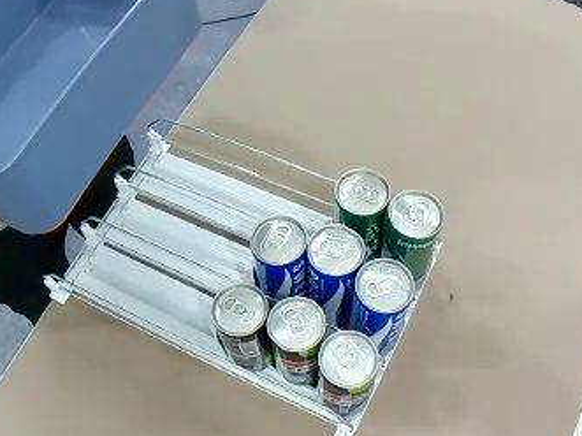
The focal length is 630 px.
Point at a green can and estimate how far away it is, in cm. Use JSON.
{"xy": [414, 218], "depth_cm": 55.0}
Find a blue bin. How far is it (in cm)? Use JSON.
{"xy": [39, 67], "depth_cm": 57.4}
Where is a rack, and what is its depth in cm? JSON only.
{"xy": [152, 266], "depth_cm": 72.7}
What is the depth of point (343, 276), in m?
0.544
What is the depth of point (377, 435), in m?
0.619
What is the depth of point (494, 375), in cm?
62.3
